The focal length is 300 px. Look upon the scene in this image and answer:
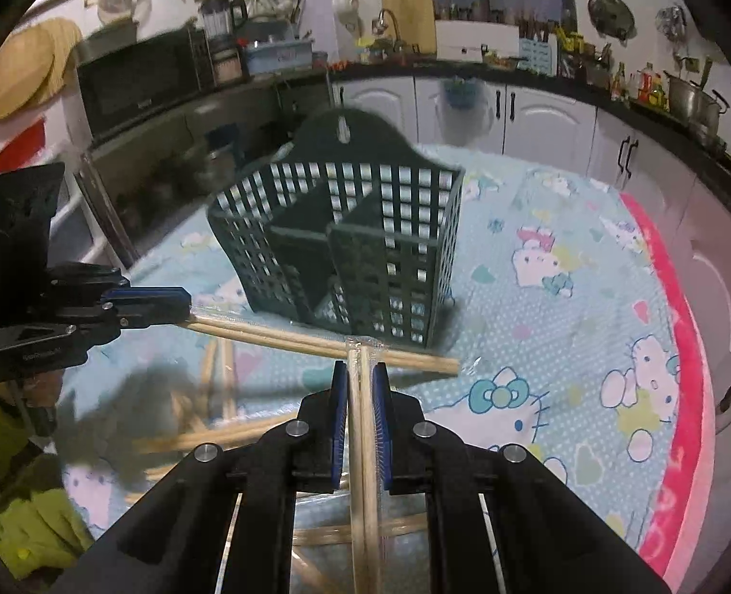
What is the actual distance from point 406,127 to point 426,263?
1348 mm

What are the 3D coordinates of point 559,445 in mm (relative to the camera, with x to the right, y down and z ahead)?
(131, 99, 147)

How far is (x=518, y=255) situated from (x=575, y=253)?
3.20 inches

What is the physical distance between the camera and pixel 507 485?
0.182 feet

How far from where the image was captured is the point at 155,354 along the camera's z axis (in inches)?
9.42

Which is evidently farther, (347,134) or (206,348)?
(206,348)

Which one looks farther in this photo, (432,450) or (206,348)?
(206,348)

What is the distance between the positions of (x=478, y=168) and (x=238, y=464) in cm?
52.5

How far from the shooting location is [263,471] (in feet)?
0.198

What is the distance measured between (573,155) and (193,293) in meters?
1.396

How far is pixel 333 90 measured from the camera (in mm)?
1205

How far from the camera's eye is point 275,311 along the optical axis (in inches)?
10.17

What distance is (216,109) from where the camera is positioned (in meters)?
1.053

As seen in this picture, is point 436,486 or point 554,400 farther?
point 554,400

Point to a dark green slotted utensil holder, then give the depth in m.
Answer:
(391,253), 0.153 m

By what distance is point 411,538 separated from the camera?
0.409 ft

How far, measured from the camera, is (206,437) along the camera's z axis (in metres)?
0.165

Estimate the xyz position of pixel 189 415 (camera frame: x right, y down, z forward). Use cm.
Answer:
(-13.5, 9.1, 18.4)
